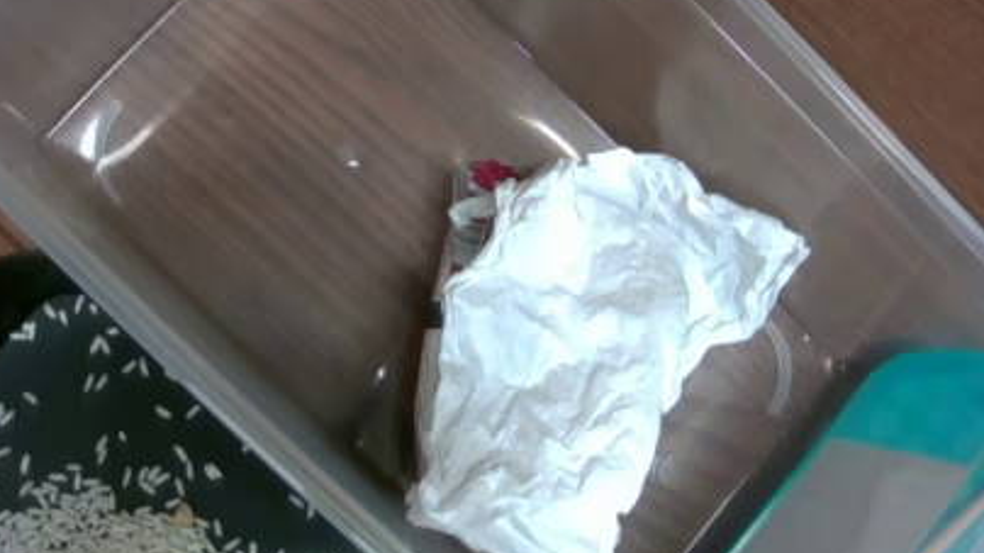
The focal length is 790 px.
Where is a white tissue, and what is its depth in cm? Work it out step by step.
Position in the image: (627, 274)
Opposite edges: (443, 306), (661, 420)
Size in the image = √((661 - 443)² + (420 - 306)²) = 246 px
Real size ≈ 7.9 cm
Distance from the camera = focal length · real size / size in the image = 790 · 7.9 / 246 = 25.4 cm
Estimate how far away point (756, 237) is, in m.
0.29
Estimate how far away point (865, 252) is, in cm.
27.0
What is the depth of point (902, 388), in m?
0.32
